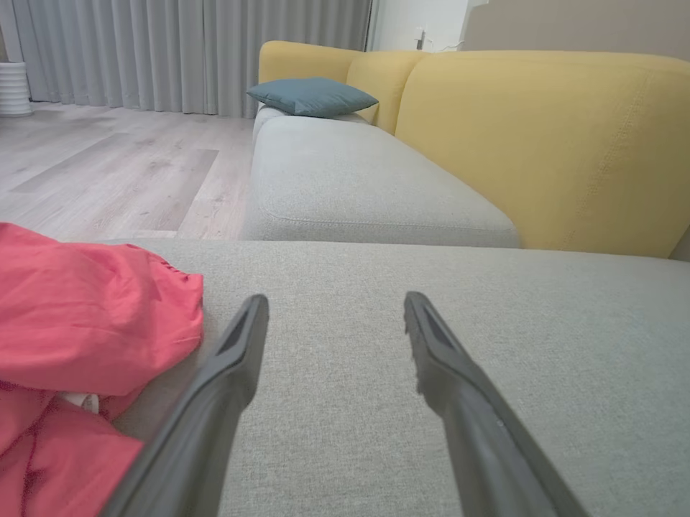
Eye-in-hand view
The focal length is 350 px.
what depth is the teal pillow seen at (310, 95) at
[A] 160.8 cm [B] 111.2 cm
[A] 160.8 cm
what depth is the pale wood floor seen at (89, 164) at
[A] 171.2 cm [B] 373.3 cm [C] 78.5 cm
[A] 171.2 cm
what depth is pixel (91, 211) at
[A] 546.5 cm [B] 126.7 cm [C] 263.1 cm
[B] 126.7 cm
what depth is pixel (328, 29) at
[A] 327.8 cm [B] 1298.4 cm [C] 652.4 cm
[A] 327.8 cm
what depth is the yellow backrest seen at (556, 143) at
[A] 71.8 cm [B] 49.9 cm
[A] 71.8 cm
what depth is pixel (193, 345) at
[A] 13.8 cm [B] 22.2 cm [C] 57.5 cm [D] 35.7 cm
[B] 22.2 cm
